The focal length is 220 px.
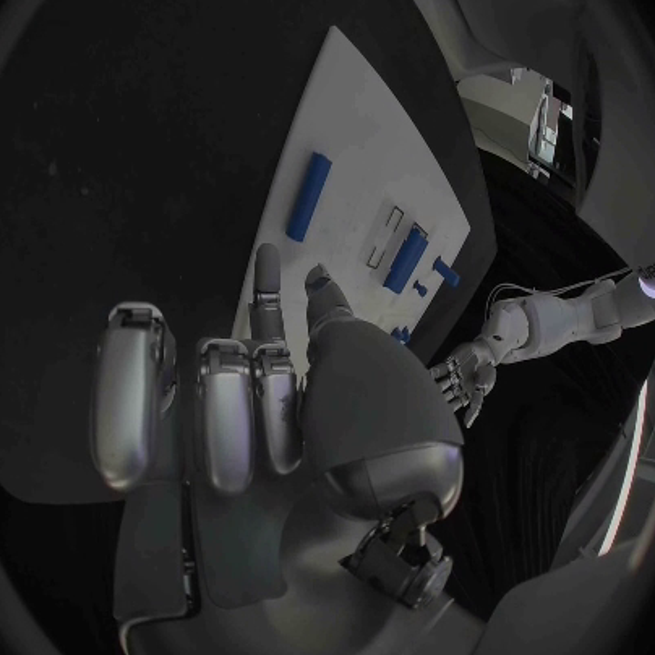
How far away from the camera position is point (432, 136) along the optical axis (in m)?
0.186

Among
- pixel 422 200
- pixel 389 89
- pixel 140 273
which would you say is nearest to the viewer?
pixel 140 273

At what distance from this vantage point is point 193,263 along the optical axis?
0.127 meters

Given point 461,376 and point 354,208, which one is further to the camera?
point 461,376

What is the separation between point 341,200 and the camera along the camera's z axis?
0.166 m

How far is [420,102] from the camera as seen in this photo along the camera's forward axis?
0.510 ft

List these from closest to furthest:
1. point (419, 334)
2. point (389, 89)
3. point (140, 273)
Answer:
point (140, 273) < point (389, 89) < point (419, 334)

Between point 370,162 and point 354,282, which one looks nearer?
point 370,162

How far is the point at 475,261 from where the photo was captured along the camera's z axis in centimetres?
50.5

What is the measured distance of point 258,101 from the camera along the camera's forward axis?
0.317 ft

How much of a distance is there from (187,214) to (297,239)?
7.4 cm

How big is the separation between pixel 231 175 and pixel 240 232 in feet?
0.108

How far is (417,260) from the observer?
22.7 centimetres

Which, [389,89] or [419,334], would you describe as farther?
[419,334]

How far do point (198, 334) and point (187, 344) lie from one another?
0.013 meters

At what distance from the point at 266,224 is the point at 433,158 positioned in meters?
0.199

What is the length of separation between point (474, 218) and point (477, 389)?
0.880 feet

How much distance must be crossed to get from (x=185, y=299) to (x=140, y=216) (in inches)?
2.31

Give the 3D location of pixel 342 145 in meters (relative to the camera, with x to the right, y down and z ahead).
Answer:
(0.014, -0.106, 0.138)

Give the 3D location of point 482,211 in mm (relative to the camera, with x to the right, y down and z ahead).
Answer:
(326, -186, 368)

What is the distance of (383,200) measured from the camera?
192 mm

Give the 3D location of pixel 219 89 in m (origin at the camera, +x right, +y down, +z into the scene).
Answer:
(-0.056, -0.105, 0.081)

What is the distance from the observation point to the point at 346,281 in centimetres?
22.9
